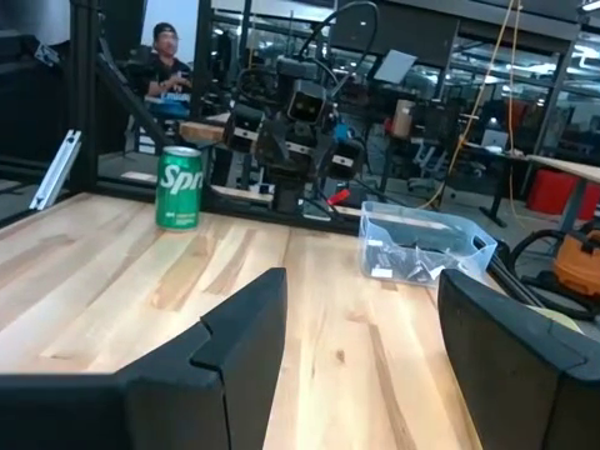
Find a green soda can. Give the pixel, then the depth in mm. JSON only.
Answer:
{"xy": [180, 188], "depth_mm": 611}

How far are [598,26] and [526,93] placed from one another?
1211 mm

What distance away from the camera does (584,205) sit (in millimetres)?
3342

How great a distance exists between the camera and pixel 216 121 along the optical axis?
6.422 feet

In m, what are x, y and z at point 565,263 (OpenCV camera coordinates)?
(1.900, 0.274, 2.745)

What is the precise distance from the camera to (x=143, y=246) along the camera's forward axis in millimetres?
578

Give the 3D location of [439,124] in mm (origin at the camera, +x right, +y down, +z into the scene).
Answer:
(1430, -1029, 4048)

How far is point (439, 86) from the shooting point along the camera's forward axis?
4.320 m

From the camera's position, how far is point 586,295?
2.743 metres

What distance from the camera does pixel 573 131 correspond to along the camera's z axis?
15.190 feet

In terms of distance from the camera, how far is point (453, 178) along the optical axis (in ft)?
14.237

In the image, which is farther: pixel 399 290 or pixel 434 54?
pixel 434 54

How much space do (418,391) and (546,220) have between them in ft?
15.580

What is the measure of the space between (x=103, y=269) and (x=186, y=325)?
0.153m

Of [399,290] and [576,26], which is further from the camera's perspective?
[576,26]

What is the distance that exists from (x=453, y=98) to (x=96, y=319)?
4240 millimetres

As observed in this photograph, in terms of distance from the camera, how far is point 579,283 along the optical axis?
271.7 centimetres

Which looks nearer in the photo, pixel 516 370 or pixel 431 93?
pixel 516 370

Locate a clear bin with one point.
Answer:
(418, 244)
